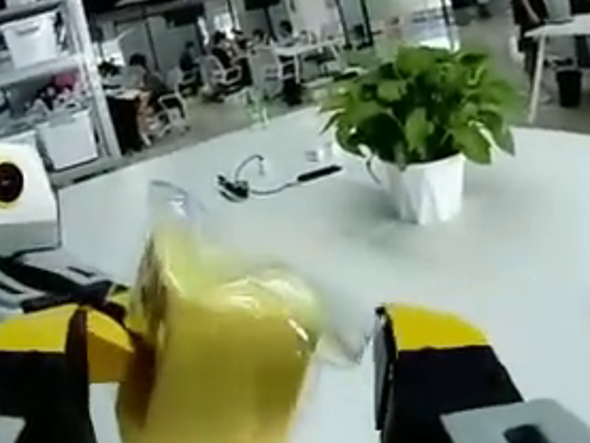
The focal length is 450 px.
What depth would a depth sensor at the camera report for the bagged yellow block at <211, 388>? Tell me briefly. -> Looks like 0.103m.
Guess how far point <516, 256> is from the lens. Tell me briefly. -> Close to 0.665m.
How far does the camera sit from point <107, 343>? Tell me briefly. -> 0.140m or so.
